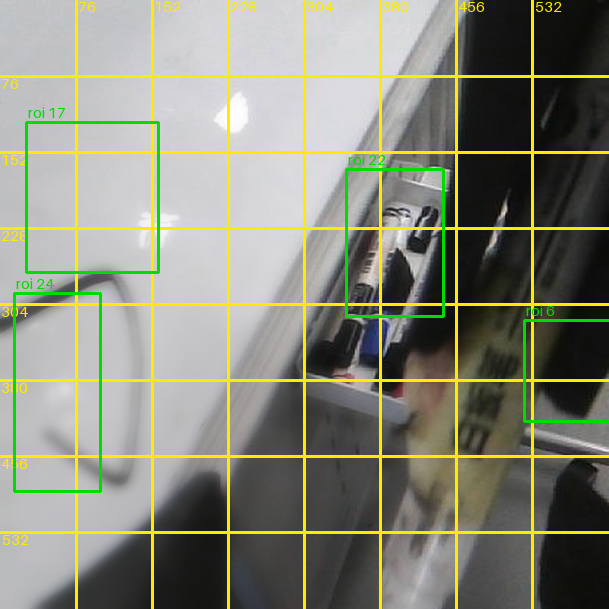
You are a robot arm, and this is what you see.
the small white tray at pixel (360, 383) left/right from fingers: left: 1.4 cm
